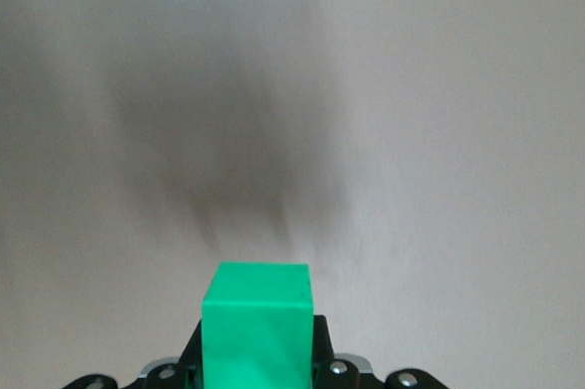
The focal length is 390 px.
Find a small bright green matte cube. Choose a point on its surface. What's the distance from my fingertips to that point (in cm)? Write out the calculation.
Where the fingertips would meet: pixel (262, 337), depth ≈ 16.4 cm
Small bright green matte cube: pixel (257, 304), depth ≈ 11.7 cm
Ahead = object depth − fingertip depth = 11.7 − 16.4 = -4.7 cm
Right of the fingertips ≈ 0.2 cm
Down from the fingertips ≈ -2.7 cm
Straight-line distance = √(ahead² + right² + down²) = √((-4.7)² + 0.2² + (-2.7)²) = 5.4 cm
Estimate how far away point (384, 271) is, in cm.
23.0
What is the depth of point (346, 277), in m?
0.231
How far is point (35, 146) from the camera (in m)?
0.224
